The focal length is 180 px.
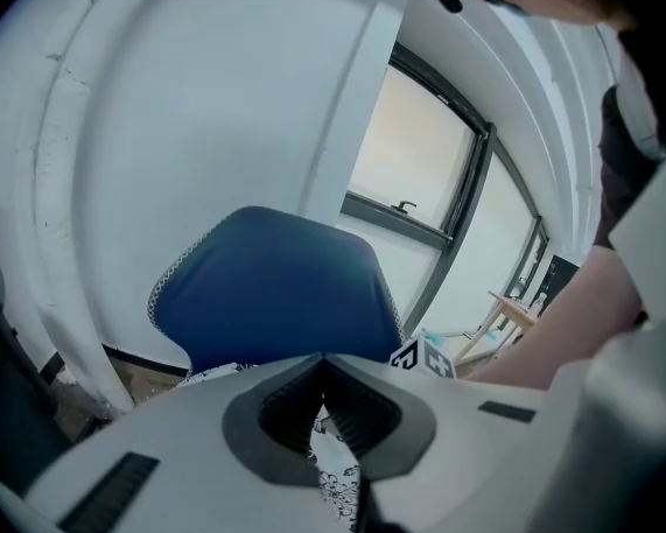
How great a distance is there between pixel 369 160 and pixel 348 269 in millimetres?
601

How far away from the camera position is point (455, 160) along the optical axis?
29.82 inches

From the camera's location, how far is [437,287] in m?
0.968

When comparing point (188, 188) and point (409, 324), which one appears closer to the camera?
point (188, 188)

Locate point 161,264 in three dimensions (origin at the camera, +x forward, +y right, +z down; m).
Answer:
(0.360, -0.471, -0.007)

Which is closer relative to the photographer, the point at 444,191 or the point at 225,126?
the point at 225,126

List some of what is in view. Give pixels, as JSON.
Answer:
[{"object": "black-and-white flowered fabric", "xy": [336, 481]}]

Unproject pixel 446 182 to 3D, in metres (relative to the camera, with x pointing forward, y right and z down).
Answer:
(0.800, 0.599, -0.438)

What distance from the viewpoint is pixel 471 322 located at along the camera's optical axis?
4.778ft

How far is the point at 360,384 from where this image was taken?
0.233ft

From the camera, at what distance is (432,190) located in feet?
2.621

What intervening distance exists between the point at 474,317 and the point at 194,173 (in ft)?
7.012

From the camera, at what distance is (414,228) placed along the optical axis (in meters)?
0.790

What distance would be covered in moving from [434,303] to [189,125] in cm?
142.1

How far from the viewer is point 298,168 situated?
37.8 cm

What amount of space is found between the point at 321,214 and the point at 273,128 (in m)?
0.234

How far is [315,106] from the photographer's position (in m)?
0.325

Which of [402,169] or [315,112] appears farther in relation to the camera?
[402,169]
